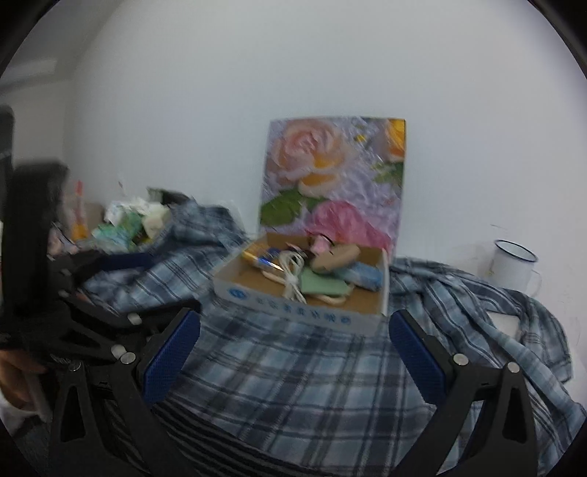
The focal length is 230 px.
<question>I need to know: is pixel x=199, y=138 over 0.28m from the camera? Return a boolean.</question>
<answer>True</answer>
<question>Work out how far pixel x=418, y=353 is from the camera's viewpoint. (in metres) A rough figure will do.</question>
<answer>0.07m.</answer>
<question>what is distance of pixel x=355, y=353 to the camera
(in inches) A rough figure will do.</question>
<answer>9in.</answer>
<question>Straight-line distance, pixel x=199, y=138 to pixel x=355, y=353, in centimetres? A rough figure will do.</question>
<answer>65cm.</answer>
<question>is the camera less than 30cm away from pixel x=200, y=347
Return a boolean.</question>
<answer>True</answer>
